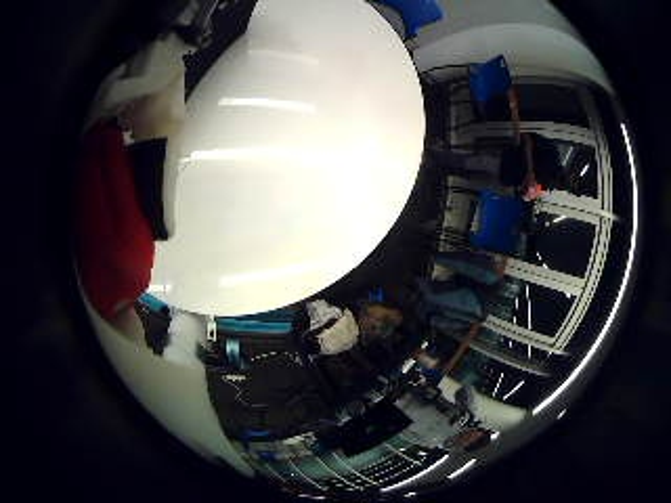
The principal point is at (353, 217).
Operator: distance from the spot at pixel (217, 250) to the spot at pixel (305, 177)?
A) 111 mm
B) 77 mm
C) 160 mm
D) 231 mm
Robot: D)
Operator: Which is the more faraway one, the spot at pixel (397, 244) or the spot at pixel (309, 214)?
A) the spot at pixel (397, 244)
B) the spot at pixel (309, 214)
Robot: A)
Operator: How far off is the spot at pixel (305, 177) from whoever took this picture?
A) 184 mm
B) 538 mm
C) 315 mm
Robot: C)
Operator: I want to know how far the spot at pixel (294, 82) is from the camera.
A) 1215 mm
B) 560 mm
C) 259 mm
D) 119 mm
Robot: C)
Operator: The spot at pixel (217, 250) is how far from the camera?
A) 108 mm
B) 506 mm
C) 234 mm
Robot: C)
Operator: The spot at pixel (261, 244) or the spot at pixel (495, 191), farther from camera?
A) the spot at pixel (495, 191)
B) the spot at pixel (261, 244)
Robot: A)
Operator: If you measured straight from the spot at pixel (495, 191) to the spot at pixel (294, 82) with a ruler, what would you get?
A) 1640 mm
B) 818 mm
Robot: A)
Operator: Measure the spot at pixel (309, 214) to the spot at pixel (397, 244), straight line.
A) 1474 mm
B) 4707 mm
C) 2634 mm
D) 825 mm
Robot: A)
